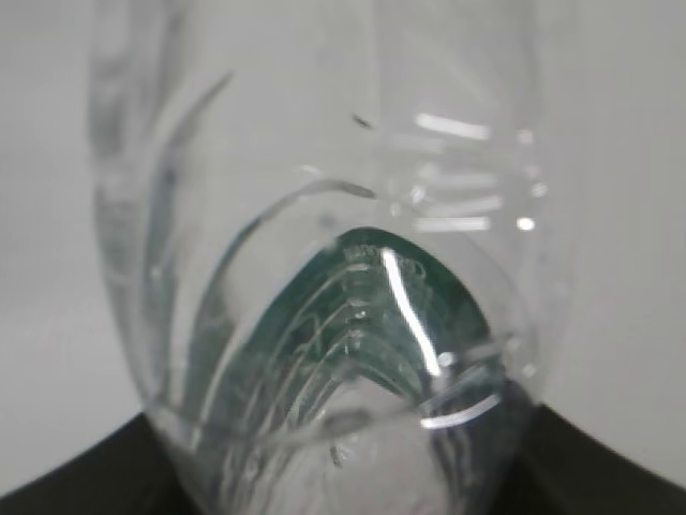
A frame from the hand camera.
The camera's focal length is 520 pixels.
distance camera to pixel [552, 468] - 6.8 centimeters.
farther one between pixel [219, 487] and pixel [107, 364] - Pixel [107, 364].
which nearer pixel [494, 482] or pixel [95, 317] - Pixel [494, 482].
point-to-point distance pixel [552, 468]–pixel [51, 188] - 24.1 centimeters.
